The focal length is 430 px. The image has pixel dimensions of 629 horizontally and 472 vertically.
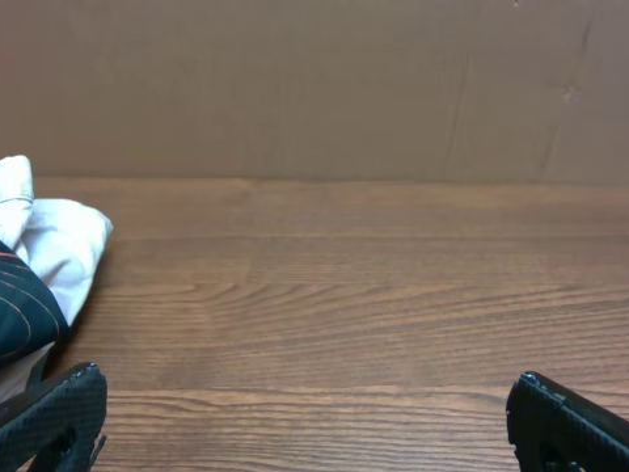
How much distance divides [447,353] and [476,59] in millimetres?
396

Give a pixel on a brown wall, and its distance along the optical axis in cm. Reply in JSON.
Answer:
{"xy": [309, 79], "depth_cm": 55.3}

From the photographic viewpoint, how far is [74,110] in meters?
0.569

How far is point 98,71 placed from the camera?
0.543 meters

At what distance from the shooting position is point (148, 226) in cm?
49.1

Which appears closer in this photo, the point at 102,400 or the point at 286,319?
the point at 102,400

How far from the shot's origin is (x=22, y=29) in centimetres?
51.6

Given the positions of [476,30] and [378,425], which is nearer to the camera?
[378,425]

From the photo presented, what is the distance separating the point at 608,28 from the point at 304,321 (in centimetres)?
52.9

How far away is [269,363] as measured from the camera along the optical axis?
31.6cm

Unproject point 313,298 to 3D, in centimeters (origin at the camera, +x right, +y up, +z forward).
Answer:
(-0.1, -5.6, 38.5)

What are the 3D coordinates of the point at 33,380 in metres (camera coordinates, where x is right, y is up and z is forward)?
(-0.187, -0.096, 0.279)

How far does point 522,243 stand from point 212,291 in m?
0.344

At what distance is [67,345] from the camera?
12.81 inches

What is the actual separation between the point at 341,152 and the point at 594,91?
34.7 cm

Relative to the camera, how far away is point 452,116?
582mm

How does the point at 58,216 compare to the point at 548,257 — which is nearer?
the point at 58,216

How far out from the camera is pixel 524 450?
3.51 inches
